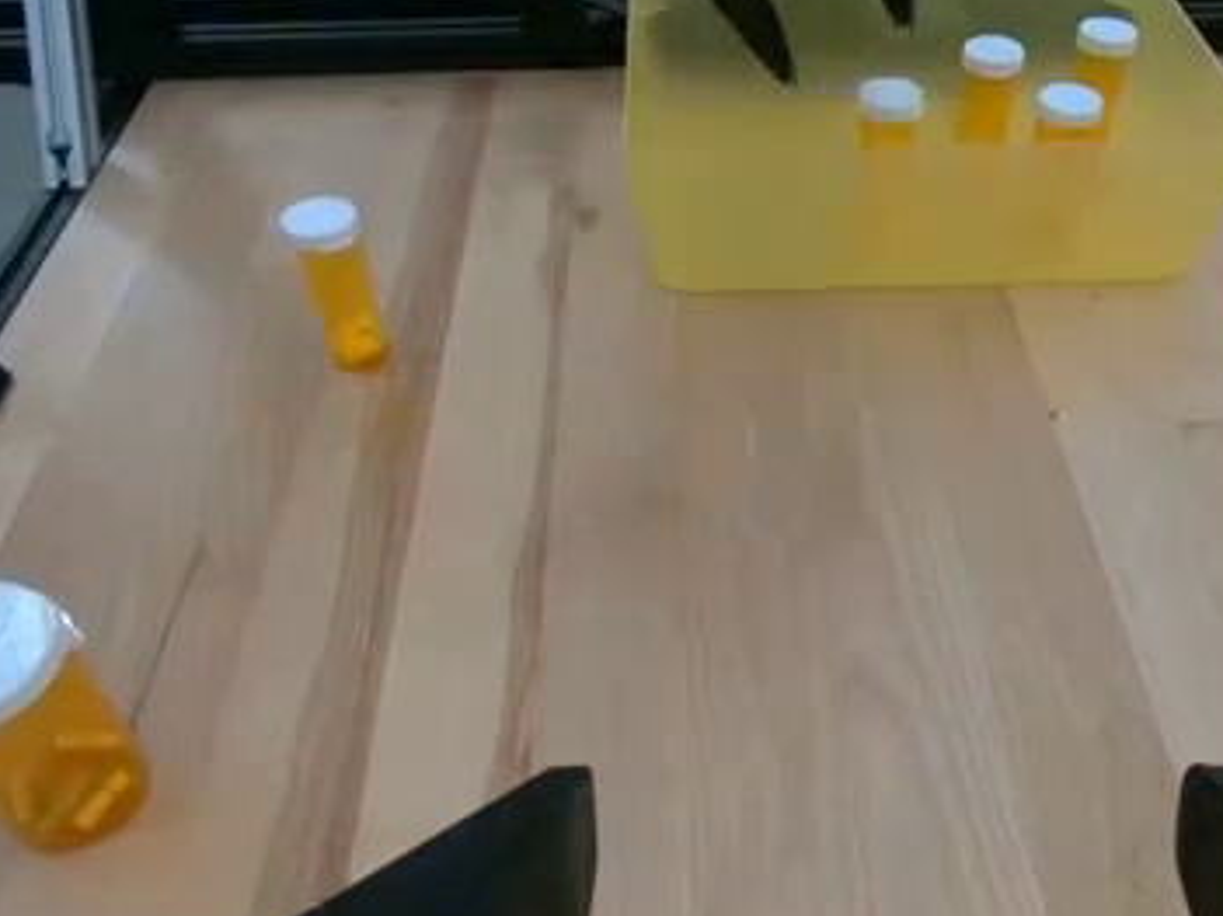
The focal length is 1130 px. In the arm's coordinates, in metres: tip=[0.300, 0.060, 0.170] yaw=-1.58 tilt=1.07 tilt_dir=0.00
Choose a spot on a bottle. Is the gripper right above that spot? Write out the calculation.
Bottle: at (325, 214)
Where the gripper would land: below the image
Gap right in the image ~ -0.177 m
Gap up in the image ~ 0.313 m
Image right, in the arm's axes = (cos(yaw), sin(yaw)) = (cos(-1.58), sin(-1.58)) = (-0.009, -1.000)
Image up, in the arm's axes = (-sin(yaw), cos(yaw)) = (1.000, -0.009)
Move = gap right * image right + gap up * image up = -0.177 * (-0.009, -1.000) + 0.313 * (1.000, -0.009) = (0.315, 0.174) m
New position = tip + move = (0.300, 0.060) + (0.315, 0.174) = (0.615, 0.234) m
Distance to move = sqrt(0.315**2 + 0.174**2) = 0.360 m
Lined up (within 0.02 m)? 0.360 >= 0.02, so no
